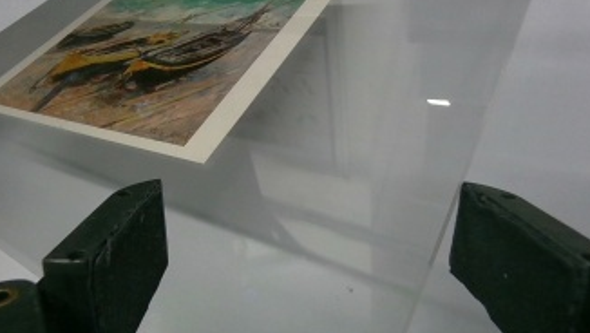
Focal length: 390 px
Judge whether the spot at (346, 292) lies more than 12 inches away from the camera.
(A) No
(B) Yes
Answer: (A)
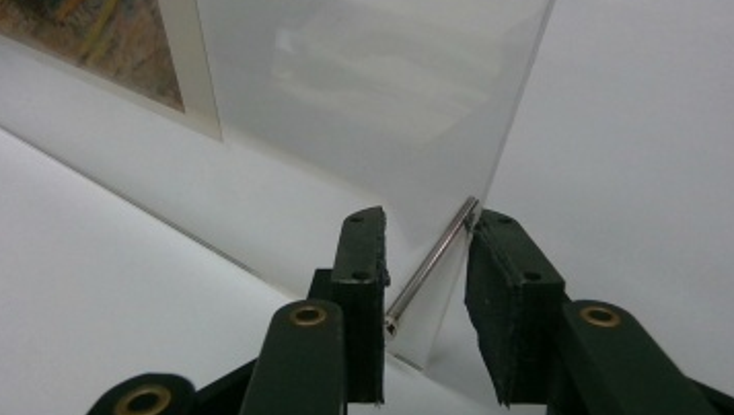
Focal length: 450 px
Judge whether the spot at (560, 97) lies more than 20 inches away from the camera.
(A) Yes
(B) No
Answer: (B)
